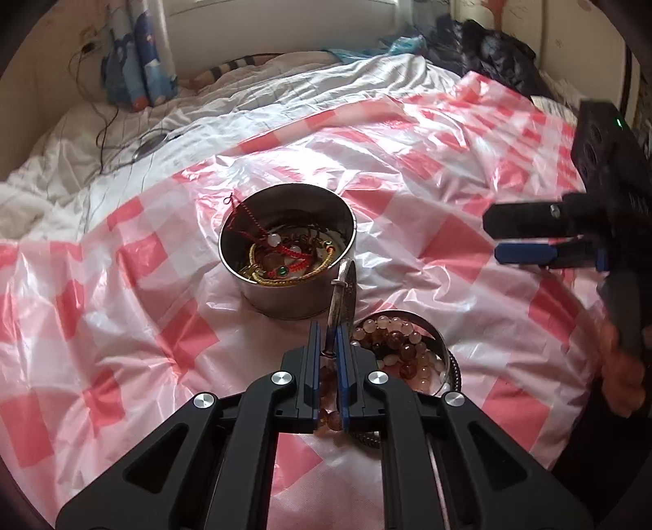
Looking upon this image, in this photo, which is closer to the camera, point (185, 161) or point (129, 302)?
point (129, 302)

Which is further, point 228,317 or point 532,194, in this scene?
point 532,194

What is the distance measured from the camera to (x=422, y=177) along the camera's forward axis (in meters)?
0.274

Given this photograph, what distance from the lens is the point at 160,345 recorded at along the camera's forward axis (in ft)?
0.554

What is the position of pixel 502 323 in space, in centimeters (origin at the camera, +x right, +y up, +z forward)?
(13.4, -4.3, 15.0)

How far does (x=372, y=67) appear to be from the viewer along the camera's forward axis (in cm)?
65.6

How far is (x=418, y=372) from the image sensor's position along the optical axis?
0.450ft

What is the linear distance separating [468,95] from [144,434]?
948mm

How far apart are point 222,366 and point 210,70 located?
1030mm

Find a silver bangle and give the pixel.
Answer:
[341,292]

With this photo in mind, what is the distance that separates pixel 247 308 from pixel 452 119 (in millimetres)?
491

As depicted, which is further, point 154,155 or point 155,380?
point 154,155

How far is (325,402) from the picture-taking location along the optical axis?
0.429 ft

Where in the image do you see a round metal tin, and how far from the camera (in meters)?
(287, 248), 0.198 meters

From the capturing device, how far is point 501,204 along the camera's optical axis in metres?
0.102

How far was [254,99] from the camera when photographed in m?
0.564

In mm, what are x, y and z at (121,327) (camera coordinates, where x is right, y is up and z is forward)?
(-177, -54, 162)

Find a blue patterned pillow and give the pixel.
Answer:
[135, 69]

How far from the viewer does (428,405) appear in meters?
0.070

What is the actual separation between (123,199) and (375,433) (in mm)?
445
